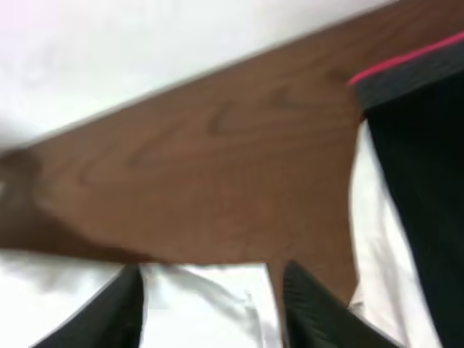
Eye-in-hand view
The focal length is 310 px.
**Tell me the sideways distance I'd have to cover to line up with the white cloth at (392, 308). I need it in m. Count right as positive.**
0.163

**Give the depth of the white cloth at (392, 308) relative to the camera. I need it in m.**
0.279

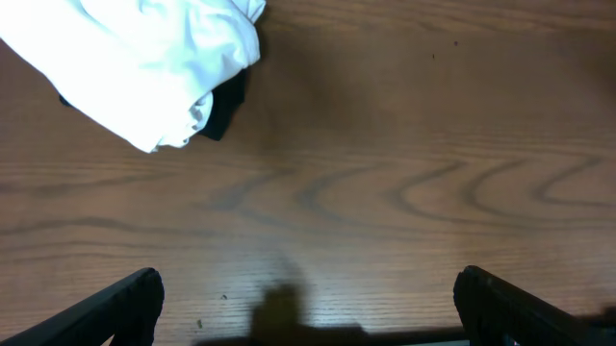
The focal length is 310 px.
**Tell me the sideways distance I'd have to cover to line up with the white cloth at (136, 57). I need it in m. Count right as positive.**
-0.158

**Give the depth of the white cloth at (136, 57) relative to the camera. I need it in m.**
0.283

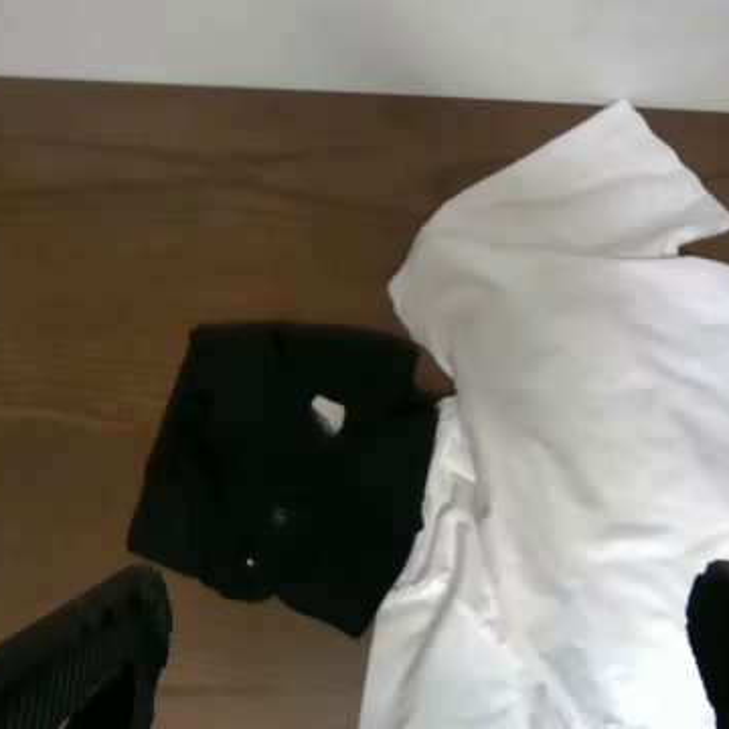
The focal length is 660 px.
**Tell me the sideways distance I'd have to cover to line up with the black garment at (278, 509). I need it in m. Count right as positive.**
-0.106

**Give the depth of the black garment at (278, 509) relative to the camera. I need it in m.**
0.463

